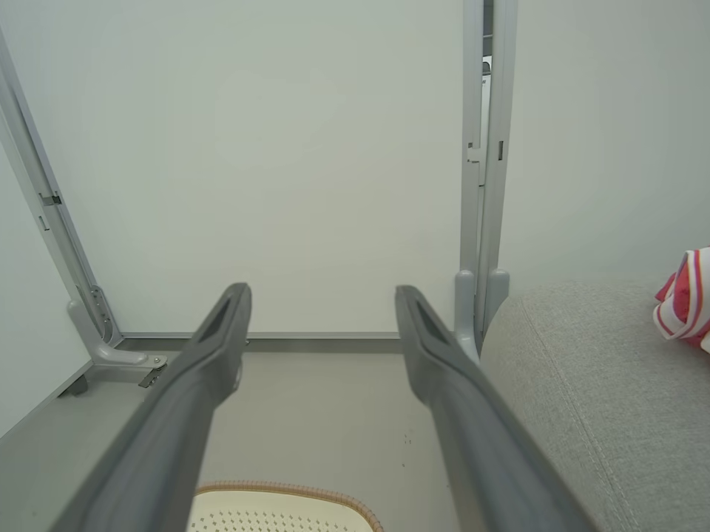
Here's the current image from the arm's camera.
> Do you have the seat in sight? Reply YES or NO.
YES
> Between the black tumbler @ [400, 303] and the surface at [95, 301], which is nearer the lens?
I can't tell, because I don't see any black tumbler.
